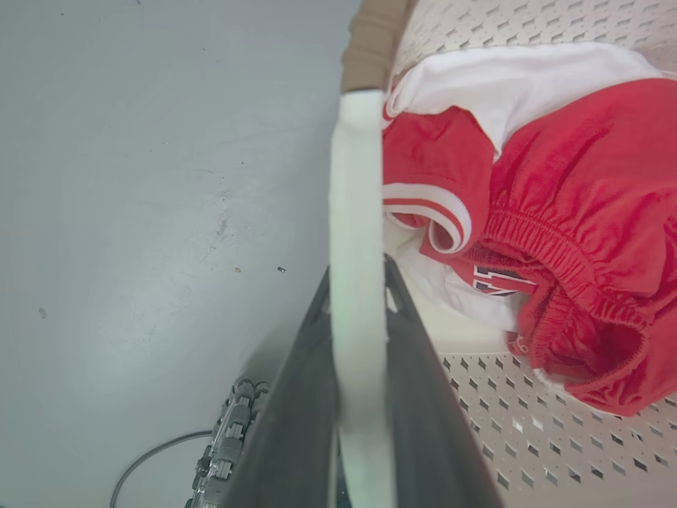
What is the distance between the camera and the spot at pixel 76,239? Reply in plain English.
The spot at pixel 76,239 is at a depth of 437 millimeters.
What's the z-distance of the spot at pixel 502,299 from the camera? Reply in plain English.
The distance from the camera to the spot at pixel 502,299 is 238 millimeters.
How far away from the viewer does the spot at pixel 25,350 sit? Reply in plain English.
The range from the camera to the spot at pixel 25,350 is 467 millimeters.
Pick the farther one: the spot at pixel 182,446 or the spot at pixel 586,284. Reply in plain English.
Of the spot at pixel 182,446 and the spot at pixel 586,284, the camera is farther from the spot at pixel 182,446.
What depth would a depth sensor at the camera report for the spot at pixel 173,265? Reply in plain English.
The spot at pixel 173,265 is at a depth of 455 millimeters.
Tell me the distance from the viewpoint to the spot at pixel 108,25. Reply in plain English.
Looking through the camera, the spot at pixel 108,25 is about 398 millimeters away.
